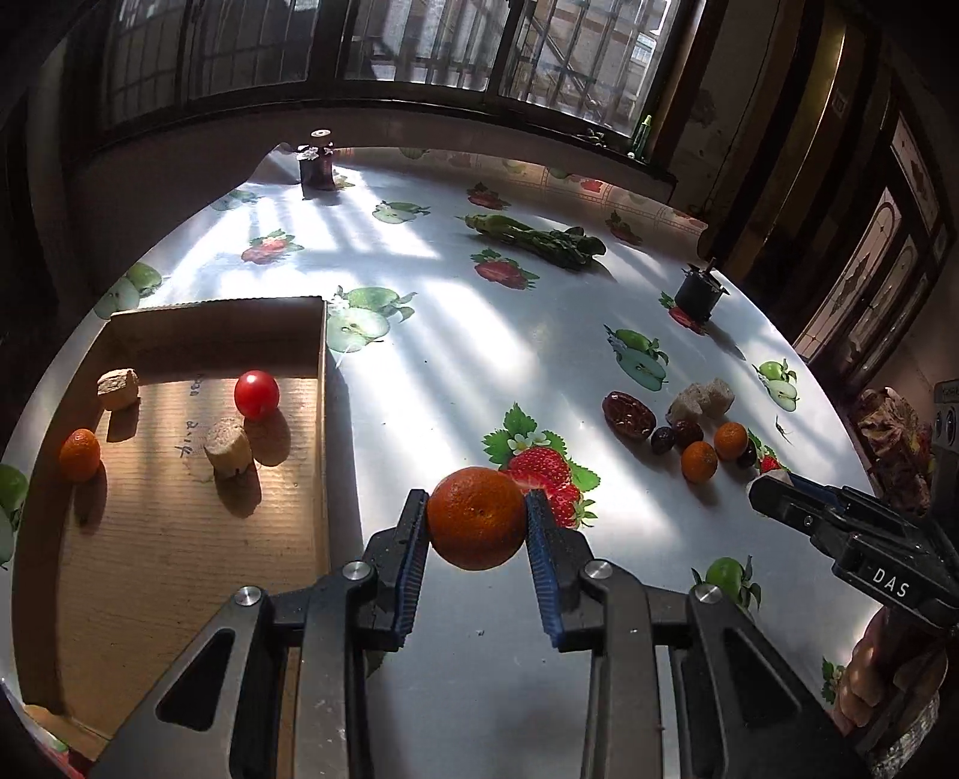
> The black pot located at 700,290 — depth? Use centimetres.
The camera is 42.3 centimetres from the black pot located at 700,290.
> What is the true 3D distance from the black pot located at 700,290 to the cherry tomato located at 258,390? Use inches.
Somewhere around 20.3 inches.
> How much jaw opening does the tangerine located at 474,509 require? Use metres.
Best guess: 0.029 metres.
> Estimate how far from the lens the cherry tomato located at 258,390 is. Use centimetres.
Close to 18.8 centimetres.
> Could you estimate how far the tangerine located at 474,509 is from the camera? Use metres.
Somewhere near 0.104 metres.
